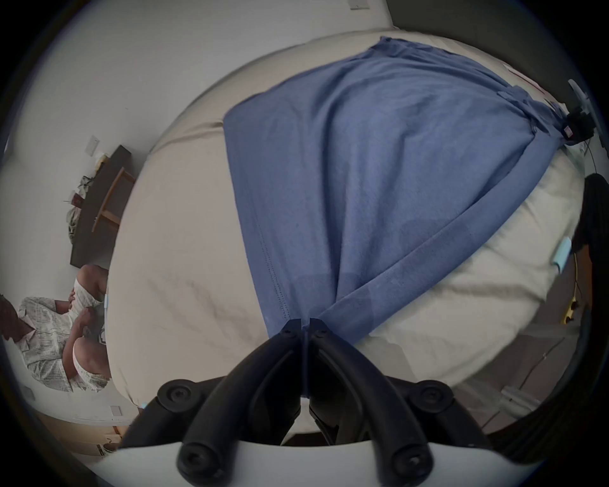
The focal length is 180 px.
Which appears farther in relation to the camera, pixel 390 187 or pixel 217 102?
pixel 217 102

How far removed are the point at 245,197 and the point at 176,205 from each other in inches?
8.45

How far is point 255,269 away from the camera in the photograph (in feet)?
0.548

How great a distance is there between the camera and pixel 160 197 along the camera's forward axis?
1.192ft

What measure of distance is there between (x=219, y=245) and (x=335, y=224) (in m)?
0.147

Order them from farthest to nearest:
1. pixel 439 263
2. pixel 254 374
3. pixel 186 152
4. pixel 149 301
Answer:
pixel 186 152 > pixel 149 301 > pixel 439 263 > pixel 254 374

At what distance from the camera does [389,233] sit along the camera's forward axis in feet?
0.440

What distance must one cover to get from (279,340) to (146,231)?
1.514 ft

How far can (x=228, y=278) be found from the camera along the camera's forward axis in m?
0.190

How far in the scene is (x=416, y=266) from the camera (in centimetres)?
11.5

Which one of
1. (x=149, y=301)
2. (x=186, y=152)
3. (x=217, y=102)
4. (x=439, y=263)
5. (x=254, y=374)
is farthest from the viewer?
(x=217, y=102)

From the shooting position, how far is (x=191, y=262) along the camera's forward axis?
0.734 feet

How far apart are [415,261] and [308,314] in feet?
0.293

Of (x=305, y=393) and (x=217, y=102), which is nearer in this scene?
(x=305, y=393)

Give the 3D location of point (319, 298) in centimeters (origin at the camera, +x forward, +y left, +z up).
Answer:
(13.2, -1.1, -4.1)

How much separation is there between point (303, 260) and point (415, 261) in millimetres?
88

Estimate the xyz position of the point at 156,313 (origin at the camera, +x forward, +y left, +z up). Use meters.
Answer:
(0.224, 0.251, -0.117)

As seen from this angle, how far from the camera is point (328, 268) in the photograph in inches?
5.46

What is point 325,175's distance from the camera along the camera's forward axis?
172 mm

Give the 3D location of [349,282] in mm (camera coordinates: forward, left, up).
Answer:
(128, -33, -28)

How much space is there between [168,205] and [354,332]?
42.1cm

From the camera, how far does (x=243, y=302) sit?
17.4 cm

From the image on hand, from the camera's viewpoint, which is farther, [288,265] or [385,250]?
[288,265]
